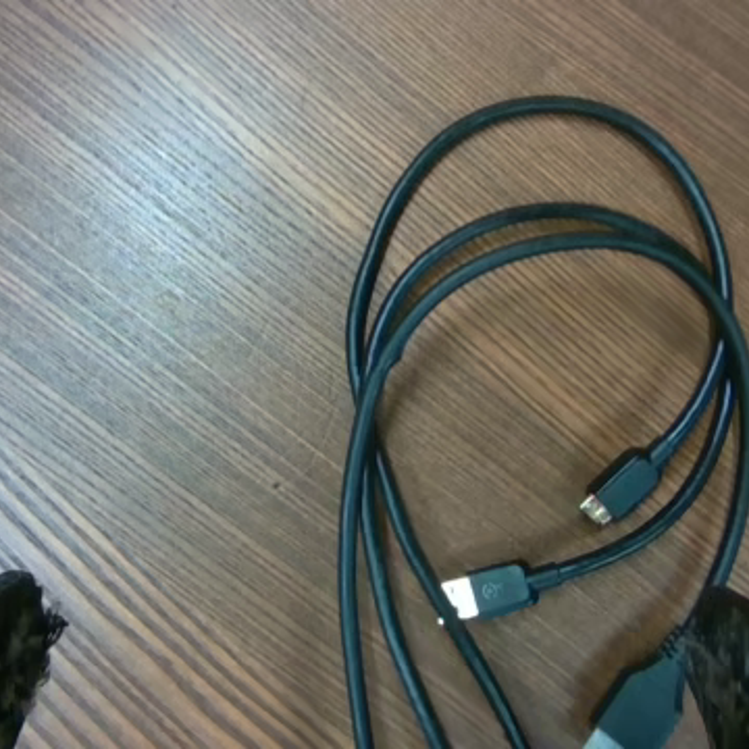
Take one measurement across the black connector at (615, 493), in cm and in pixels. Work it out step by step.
True size ≈ 2.7 cm
Edges: (590, 517), (651, 460)
Size in the image = √((651 − 590)² + (517 − 460)²) = 83 px
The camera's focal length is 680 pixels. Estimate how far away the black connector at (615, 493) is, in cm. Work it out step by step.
Distance = focal length × true size ÷ size in the image = 680 × 2.7 ÷ 83 = 22.1 cm
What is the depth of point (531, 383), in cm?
22.6
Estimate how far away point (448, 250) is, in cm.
22.5
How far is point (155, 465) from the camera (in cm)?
21.8
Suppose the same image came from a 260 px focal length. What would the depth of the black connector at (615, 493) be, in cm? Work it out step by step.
Distance = focal length × true size ÷ size in the image = 260 × 2.7 ÷ 83 = 8.5 cm
